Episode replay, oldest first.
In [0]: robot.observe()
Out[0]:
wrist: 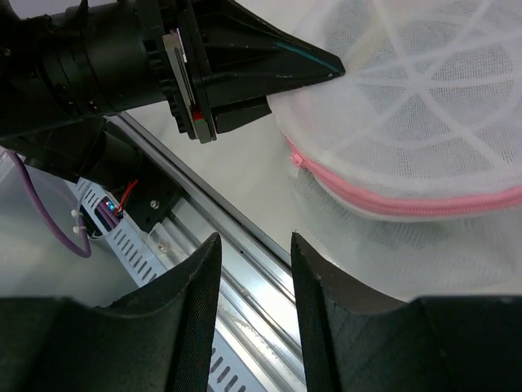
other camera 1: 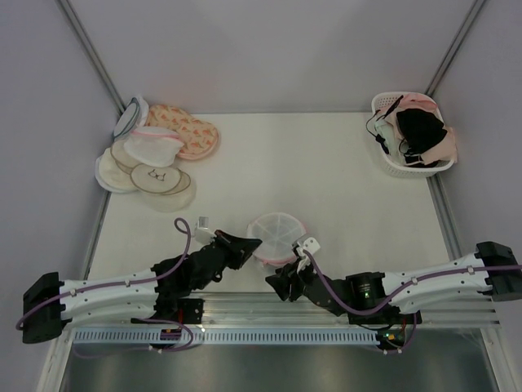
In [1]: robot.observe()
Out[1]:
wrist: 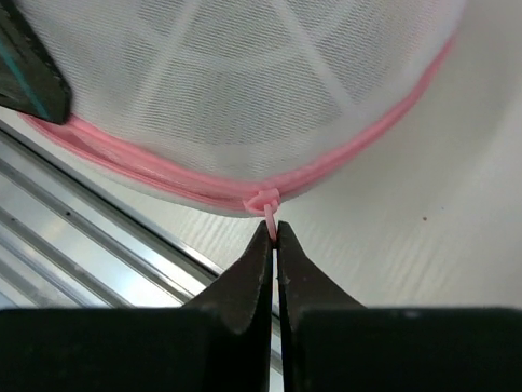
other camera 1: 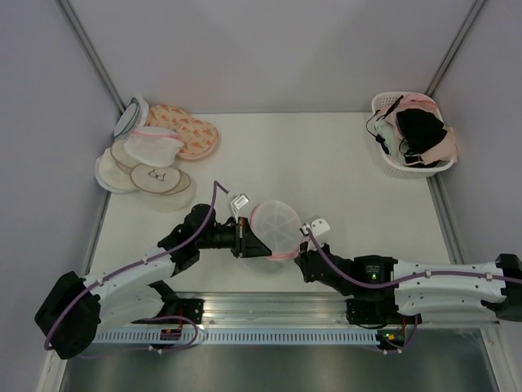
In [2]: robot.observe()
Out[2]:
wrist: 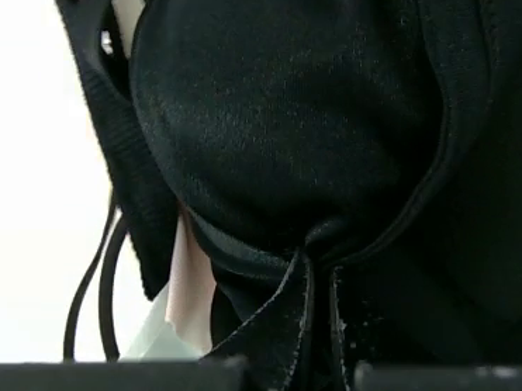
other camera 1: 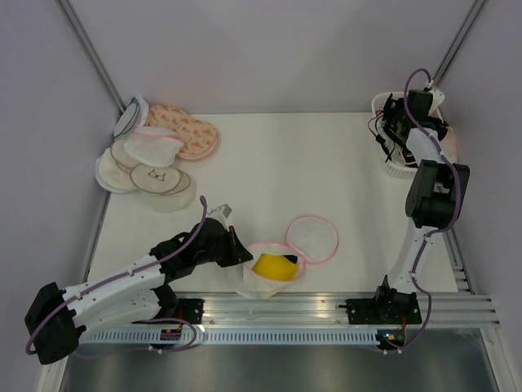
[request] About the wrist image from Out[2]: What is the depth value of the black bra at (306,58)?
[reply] About 11.8 cm.
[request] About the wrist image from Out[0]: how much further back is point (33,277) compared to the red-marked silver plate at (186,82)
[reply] Something like 28.9 cm.
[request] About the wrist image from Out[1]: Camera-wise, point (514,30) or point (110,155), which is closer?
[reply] Point (110,155) is nearer.
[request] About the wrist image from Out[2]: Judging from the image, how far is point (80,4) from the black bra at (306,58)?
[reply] Close to 7.6 cm.
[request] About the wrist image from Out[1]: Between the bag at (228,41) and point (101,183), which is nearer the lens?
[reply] The bag at (228,41) sits closer.
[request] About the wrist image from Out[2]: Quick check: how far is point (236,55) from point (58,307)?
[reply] Just about 24.9 cm.
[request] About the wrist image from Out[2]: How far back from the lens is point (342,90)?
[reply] Approximately 11.8 cm.
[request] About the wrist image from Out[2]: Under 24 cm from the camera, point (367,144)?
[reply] Yes
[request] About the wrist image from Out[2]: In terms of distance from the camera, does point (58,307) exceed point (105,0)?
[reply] Yes
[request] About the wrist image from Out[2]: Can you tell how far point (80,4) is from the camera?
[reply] The camera is 15.9 cm from point (80,4).
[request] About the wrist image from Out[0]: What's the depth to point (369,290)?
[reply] Approximately 8.4 cm.
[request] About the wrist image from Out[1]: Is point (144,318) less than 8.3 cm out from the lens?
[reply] Yes
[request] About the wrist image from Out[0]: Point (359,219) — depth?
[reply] About 28.8 cm from the camera.
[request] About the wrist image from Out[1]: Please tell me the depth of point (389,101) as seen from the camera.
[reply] It's roughly 13.6 cm from the lens.
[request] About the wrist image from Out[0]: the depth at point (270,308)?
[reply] Estimated at 29.6 cm.
